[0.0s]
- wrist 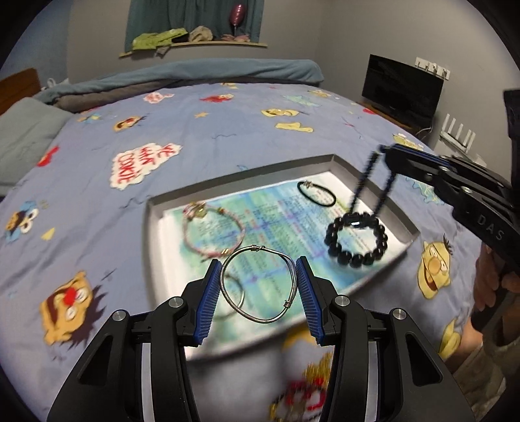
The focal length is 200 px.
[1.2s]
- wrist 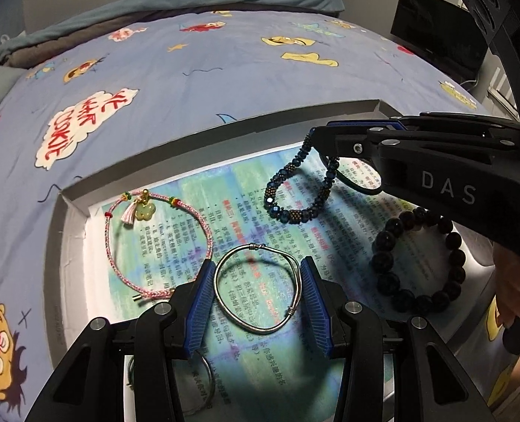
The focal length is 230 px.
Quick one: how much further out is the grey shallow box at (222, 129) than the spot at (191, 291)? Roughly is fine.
0.06 m.
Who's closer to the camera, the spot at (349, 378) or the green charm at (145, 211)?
The spot at (349, 378).
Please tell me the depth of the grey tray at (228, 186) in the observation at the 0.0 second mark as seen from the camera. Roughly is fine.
0.26 m.
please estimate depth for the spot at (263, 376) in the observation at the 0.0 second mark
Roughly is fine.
0.13 m.
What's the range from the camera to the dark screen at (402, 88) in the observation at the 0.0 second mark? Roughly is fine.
1.01 m.
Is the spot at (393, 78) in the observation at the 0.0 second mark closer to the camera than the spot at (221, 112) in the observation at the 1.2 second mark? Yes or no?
No.
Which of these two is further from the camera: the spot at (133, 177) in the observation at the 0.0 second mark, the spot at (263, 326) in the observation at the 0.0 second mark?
The spot at (133, 177) in the observation at the 0.0 second mark.
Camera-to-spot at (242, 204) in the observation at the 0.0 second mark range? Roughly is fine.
0.26 m.
